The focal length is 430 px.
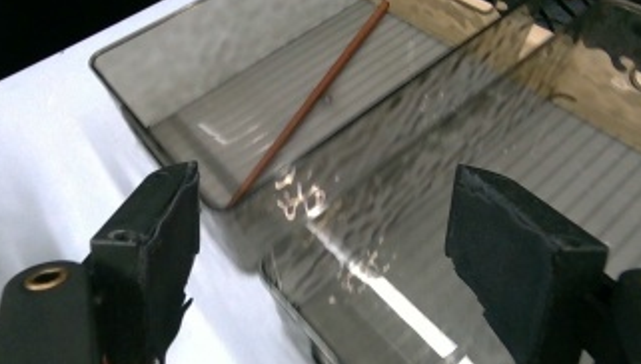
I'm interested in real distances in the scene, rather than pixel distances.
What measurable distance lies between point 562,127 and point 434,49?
4.38 inches

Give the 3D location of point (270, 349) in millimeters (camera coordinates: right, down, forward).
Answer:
(-27, 87, 229)

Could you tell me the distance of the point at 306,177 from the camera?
0.216 meters

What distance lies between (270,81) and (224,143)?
6.8 centimetres

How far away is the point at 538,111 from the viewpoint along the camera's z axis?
0.313 meters

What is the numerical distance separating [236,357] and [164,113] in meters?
0.189

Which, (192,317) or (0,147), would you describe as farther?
(0,147)

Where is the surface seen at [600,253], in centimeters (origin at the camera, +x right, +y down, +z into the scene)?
(4.2, 1.1, 7.0)

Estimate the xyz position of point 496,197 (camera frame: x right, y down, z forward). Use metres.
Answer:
(0.033, 0.003, 0.086)

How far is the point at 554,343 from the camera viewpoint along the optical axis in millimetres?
76

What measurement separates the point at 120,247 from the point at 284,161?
0.772ft

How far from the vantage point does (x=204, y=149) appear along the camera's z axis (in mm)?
307

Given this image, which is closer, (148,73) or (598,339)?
(598,339)

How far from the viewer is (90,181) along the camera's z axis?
296mm

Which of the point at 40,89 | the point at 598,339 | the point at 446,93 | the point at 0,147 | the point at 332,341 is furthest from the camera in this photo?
the point at 40,89

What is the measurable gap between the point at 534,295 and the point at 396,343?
165 mm

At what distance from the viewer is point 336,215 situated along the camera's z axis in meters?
0.199

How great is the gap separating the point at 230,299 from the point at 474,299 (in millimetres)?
132

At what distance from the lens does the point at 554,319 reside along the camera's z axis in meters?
0.074

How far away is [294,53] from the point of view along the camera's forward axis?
358 millimetres

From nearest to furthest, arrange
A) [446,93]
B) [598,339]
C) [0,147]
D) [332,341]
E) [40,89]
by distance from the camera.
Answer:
[598,339] → [332,341] → [446,93] → [0,147] → [40,89]

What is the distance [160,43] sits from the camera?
285 mm

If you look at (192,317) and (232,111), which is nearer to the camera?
(192,317)
